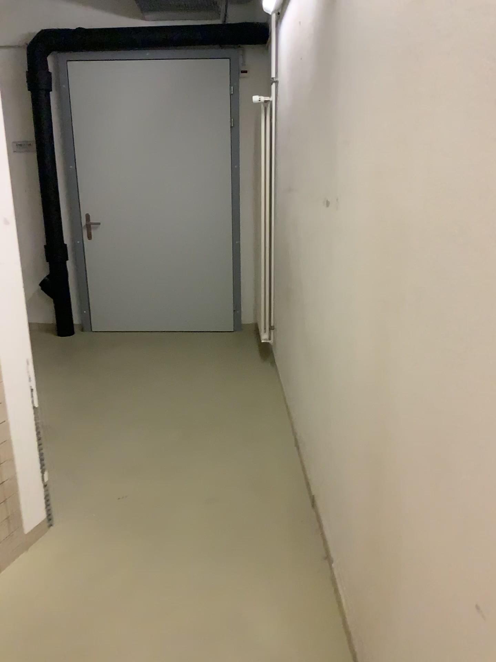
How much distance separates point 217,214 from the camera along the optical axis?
15.9 ft

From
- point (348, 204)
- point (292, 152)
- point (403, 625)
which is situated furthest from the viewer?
point (292, 152)

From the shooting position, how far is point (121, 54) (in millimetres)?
4426

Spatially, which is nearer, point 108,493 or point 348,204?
point 348,204

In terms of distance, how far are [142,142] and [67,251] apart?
1164 millimetres

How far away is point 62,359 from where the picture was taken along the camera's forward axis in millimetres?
4438

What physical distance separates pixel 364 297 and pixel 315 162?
0.93 metres

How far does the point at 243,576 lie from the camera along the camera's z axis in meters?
2.04

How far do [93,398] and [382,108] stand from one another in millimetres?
2919

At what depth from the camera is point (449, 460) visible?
919 millimetres

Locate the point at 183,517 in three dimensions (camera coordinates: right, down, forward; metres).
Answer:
(-0.28, 0.84, 2.39)

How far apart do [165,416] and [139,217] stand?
2.15 m

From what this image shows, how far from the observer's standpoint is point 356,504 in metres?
1.57

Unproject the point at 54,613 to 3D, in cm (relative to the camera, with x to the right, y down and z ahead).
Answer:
(-66, 98, 187)

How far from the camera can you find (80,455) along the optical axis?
2.92 metres

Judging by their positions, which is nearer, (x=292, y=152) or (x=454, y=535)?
(x=454, y=535)

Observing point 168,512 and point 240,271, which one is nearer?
point 168,512

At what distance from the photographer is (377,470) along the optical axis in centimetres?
136

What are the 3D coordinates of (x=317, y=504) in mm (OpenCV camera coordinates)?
(291, 740, 2252)

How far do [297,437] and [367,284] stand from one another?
1643mm

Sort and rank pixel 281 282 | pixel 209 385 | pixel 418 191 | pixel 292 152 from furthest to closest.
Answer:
pixel 209 385 → pixel 281 282 → pixel 292 152 → pixel 418 191

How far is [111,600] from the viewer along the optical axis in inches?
75.6

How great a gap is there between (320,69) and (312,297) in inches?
34.6
